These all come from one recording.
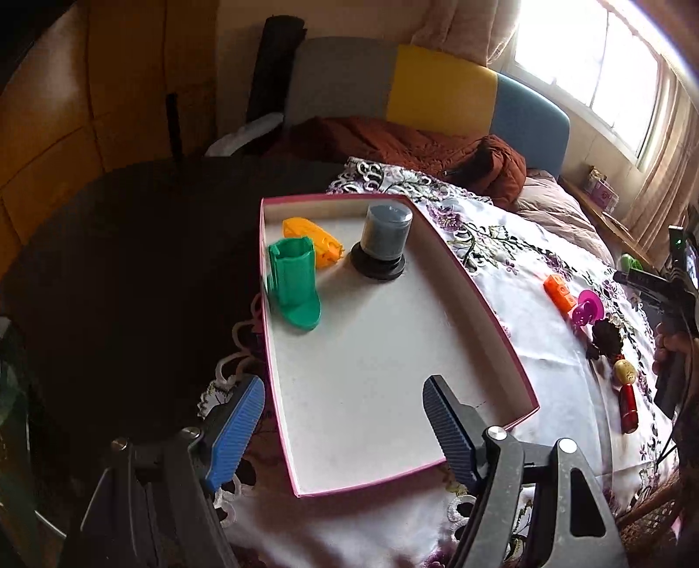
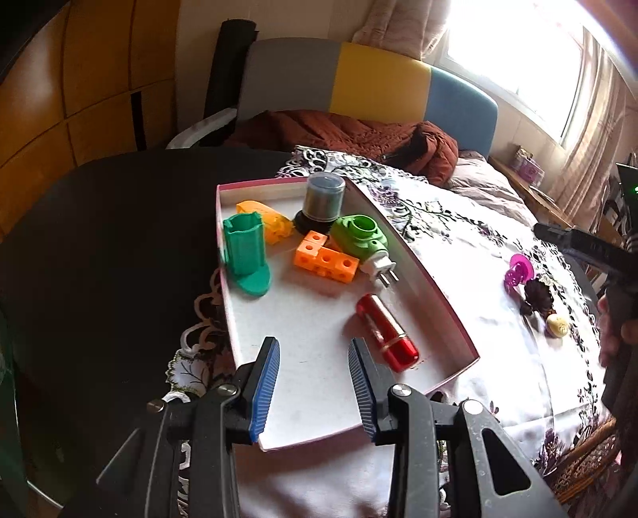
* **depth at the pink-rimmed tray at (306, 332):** 0.201 meters
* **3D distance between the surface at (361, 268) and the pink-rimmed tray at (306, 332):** 0.085 meters
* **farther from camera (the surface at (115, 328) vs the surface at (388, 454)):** The surface at (115, 328)
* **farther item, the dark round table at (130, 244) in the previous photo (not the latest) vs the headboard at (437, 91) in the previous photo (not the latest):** The headboard
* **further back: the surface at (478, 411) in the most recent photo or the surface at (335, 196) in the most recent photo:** The surface at (335, 196) in the most recent photo
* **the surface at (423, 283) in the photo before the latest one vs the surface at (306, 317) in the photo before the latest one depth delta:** 0.048 meters
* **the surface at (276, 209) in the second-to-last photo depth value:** 0.299 meters
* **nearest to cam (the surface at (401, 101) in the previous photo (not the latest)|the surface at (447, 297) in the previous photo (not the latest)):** The surface at (447, 297) in the previous photo (not the latest)
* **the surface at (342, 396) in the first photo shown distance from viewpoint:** 0.186 meters
